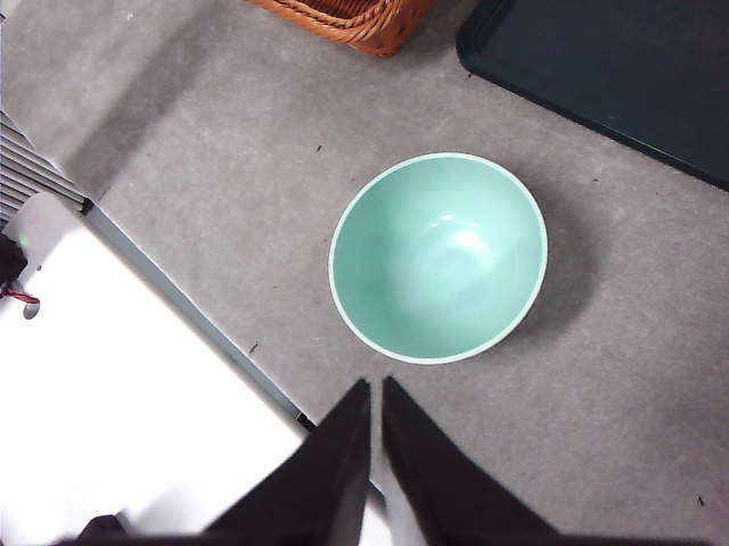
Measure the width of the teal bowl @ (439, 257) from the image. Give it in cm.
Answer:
roughly 11.9 centimeters
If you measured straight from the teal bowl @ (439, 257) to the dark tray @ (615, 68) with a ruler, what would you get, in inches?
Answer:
They're about 6.4 inches apart.
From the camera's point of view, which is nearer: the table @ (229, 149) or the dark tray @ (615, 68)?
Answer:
Closer: the dark tray
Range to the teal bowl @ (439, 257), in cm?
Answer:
32.9 centimeters, roughly.
